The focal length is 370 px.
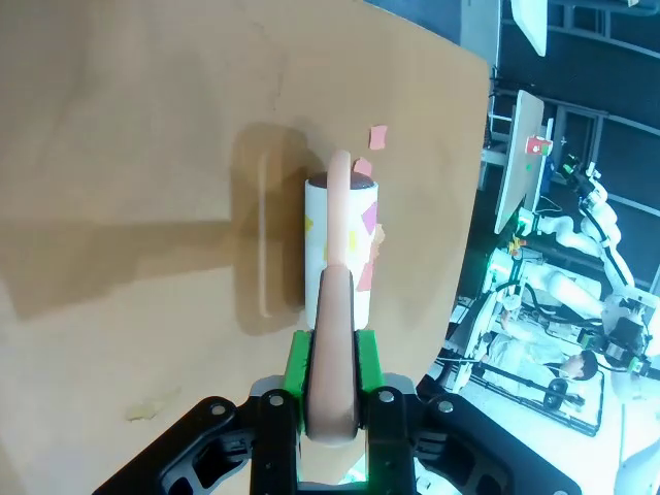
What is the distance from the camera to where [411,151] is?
1.178 feet

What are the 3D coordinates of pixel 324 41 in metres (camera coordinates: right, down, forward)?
(-0.003, -0.133, 0.209)

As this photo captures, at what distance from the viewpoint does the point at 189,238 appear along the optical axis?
0.571 feet

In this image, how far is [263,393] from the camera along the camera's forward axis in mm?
110

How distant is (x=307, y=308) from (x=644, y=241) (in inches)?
183.08

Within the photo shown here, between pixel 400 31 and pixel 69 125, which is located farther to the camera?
pixel 400 31

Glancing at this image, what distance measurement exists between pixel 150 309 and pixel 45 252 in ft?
0.202

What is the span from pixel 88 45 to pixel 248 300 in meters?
0.165

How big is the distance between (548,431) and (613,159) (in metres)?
2.949

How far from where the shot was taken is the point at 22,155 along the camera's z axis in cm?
9.7

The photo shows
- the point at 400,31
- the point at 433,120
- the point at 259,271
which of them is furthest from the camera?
the point at 433,120

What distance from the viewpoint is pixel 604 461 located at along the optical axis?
8.035ft

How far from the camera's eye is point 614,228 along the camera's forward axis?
4.412 ft

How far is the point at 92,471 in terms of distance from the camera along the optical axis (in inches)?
5.82

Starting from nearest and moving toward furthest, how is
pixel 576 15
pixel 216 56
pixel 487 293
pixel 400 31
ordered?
pixel 216 56, pixel 400 31, pixel 487 293, pixel 576 15

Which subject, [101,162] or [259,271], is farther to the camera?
[259,271]

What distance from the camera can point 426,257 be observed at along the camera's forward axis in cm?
48.8

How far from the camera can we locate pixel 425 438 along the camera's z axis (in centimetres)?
10.1

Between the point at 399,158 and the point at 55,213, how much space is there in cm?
29.1

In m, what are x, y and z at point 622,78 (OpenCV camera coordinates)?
(3.118, -1.853, 2.757)

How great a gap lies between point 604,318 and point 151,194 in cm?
76.6

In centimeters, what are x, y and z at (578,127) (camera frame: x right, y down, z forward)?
(277.7, -140.4, 335.2)

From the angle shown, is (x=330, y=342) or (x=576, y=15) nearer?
(x=330, y=342)
